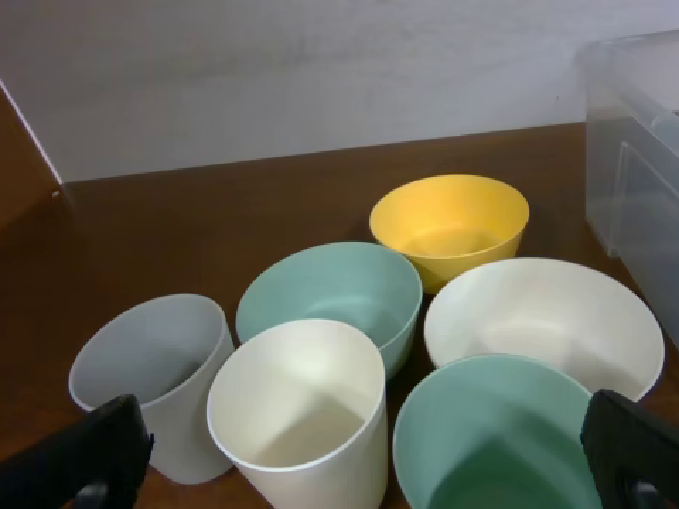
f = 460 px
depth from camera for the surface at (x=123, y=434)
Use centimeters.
The distance from the camera to the surface at (x=123, y=434) is 8.9 cm.

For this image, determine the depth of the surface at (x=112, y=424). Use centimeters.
The surface at (x=112, y=424) appears at a camera distance of 8.6 cm.

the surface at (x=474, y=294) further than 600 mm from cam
no

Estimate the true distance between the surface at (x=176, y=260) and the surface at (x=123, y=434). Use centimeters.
The real-world distance between the surface at (x=176, y=260) and the surface at (x=123, y=434) is approximately 39.1 cm.

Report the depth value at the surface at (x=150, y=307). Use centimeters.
In this image, the depth of the surface at (x=150, y=307) is roughly 25.9 cm.

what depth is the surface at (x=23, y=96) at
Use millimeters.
Along the camera's viewing axis, the surface at (x=23, y=96) is 637 mm out.

